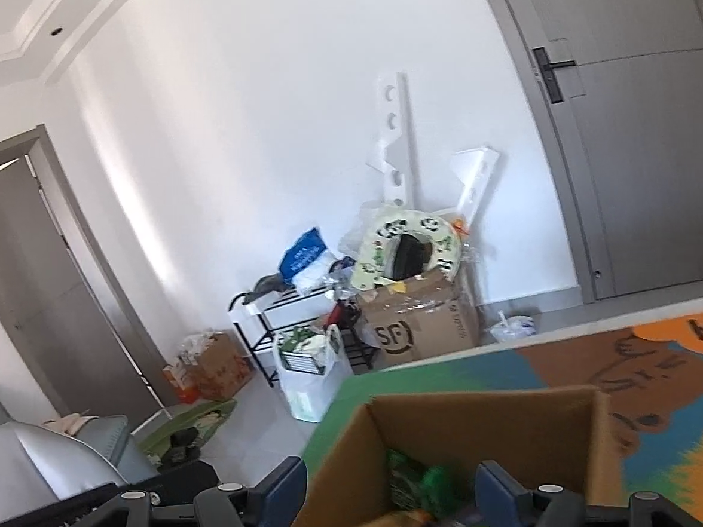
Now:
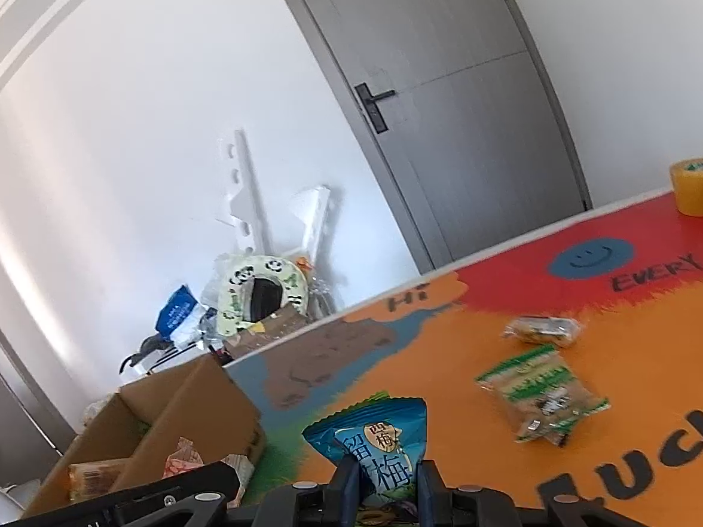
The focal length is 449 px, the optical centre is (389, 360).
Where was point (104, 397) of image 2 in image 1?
[205, 331]
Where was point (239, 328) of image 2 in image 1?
[377, 284]
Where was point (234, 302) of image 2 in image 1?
[378, 255]
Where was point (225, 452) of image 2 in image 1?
out of view
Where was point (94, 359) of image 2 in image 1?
[200, 290]
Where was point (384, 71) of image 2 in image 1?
[565, 40]
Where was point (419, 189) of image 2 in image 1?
[586, 170]
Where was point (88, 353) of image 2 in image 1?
[195, 283]
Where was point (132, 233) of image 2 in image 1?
[264, 165]
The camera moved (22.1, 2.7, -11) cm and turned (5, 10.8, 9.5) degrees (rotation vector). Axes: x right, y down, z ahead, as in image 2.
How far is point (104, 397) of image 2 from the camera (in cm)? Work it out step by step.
Match in image 1: (205, 331)
Lens distortion: too large to triangulate
Depth by eye ≈ 234.0 cm
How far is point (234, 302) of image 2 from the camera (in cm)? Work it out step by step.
Match in image 1: (378, 255)
Lens distortion: too large to triangulate
Depth by eye ≈ 166.8 cm
